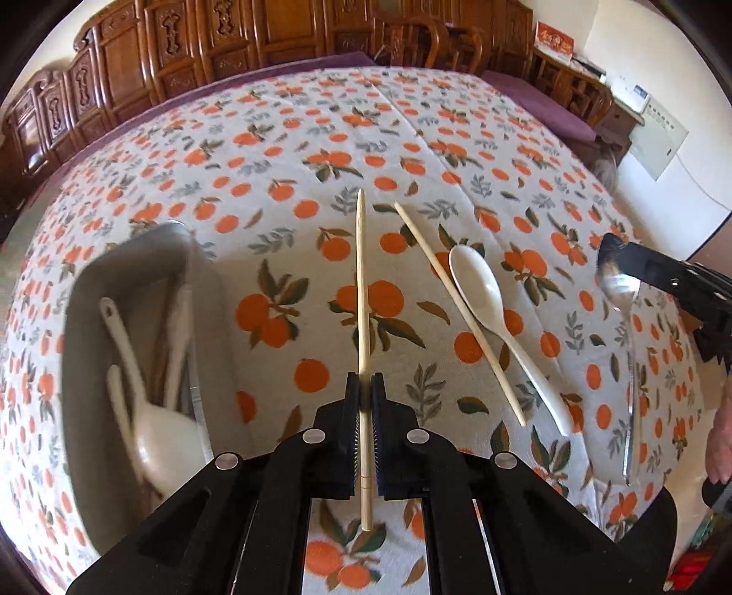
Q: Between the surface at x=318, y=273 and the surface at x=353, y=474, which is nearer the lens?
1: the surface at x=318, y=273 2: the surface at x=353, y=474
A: 2
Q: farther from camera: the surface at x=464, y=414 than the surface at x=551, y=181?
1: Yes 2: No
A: 2
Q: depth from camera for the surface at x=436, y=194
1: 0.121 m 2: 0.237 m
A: 2
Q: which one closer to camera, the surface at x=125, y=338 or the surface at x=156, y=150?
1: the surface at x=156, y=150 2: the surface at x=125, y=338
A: 2
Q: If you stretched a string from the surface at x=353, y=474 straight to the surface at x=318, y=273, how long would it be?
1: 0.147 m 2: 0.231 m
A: 1
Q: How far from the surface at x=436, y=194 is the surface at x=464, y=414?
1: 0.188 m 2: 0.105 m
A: 1
